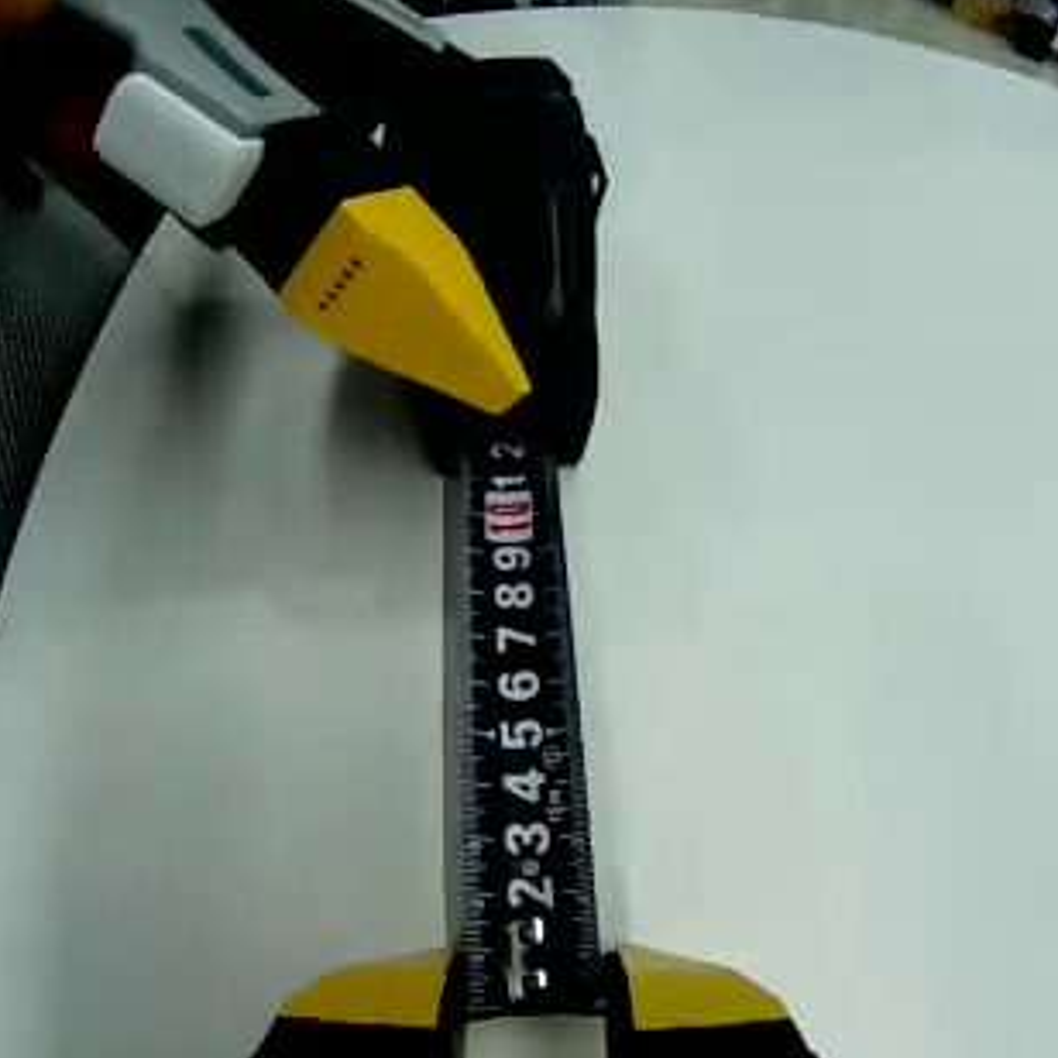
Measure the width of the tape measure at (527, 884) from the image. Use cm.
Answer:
2.4 cm.
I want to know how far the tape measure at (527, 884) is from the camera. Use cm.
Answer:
11.9 cm.
